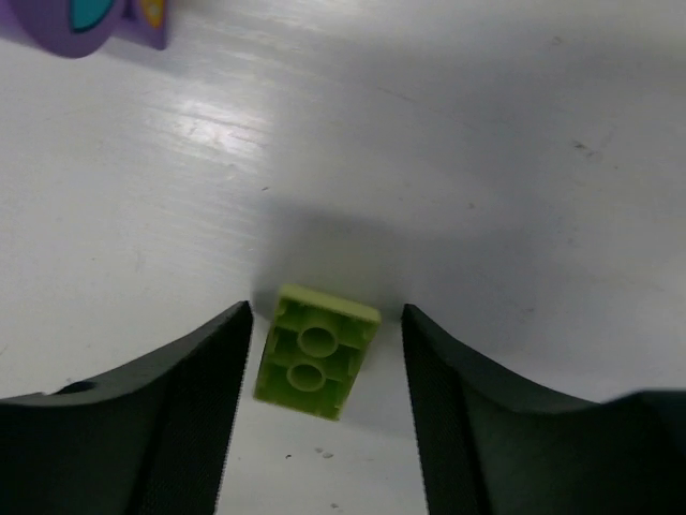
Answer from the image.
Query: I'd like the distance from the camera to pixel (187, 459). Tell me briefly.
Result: From the lens, pixel (187, 459) is about 8.9 centimeters away.
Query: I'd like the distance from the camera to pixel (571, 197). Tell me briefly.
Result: From the lens, pixel (571, 197) is about 12.4 centimeters away.
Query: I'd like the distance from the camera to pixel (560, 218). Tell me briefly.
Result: From the lens, pixel (560, 218) is about 12.8 centimeters away.
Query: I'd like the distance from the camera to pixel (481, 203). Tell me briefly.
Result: From the lens, pixel (481, 203) is about 12.8 centimeters away.
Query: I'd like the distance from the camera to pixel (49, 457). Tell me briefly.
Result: From the lens, pixel (49, 457) is about 5.1 centimeters away.
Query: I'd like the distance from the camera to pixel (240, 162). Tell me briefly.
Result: From the lens, pixel (240, 162) is about 13.0 centimeters away.
